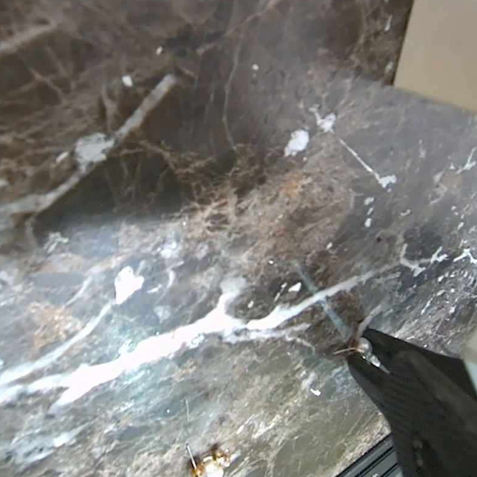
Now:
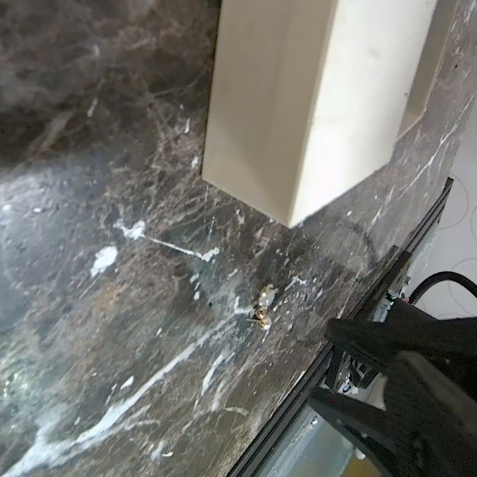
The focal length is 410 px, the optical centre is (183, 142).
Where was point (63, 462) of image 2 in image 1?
[233, 341]
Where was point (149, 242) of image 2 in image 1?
[336, 140]
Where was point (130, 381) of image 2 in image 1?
[297, 287]
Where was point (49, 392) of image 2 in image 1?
[234, 260]
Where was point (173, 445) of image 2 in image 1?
[321, 384]
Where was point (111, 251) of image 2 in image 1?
[304, 136]
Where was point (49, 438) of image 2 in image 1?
[227, 309]
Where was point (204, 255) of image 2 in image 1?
[382, 179]
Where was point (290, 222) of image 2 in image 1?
out of view
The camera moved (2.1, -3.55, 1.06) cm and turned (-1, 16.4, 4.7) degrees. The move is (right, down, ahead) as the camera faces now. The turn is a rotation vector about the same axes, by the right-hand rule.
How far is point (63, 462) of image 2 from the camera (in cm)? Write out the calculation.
Same point in image 1: (233, 341)
Lens distortion: small, but non-square pixels can throw off triangulation
Depth by eye ≈ 13.5 cm
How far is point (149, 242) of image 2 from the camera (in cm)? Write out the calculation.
Same point in image 1: (336, 140)
Lens distortion: small, but non-square pixels can throw off triangulation
Depth by eye ≈ 13.2 cm
